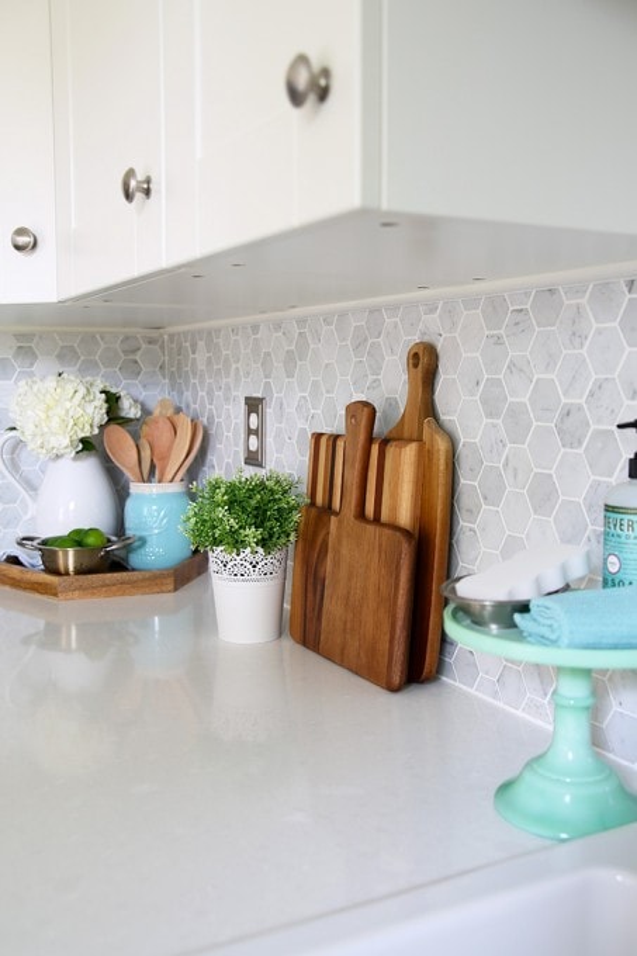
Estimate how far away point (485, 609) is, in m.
0.913
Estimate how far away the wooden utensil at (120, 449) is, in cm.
200.8
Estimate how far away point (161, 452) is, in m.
2.041
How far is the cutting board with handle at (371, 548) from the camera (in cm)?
130.7
